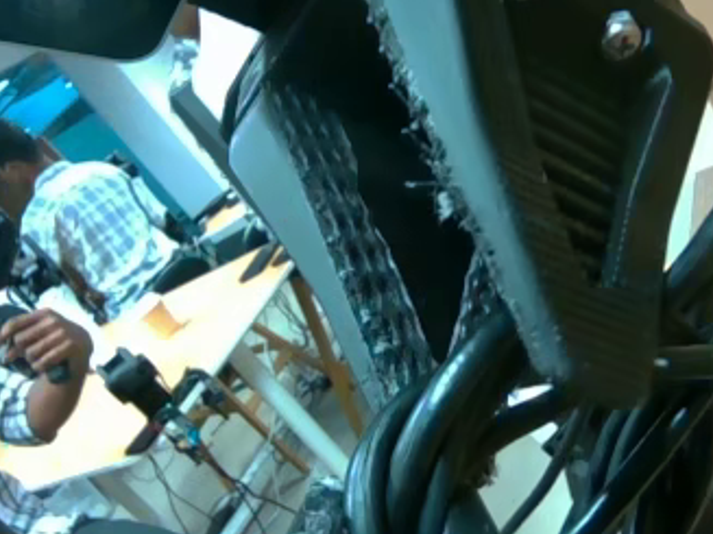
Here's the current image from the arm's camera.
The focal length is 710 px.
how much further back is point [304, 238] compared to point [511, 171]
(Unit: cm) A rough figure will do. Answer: 4 centimeters
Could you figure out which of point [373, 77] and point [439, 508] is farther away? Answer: Point [373, 77]
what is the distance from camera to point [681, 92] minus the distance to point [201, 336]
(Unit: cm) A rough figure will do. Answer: -161 centimeters
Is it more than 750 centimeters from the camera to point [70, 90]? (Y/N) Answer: N
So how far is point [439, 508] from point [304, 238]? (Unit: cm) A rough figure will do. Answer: 6 centimeters
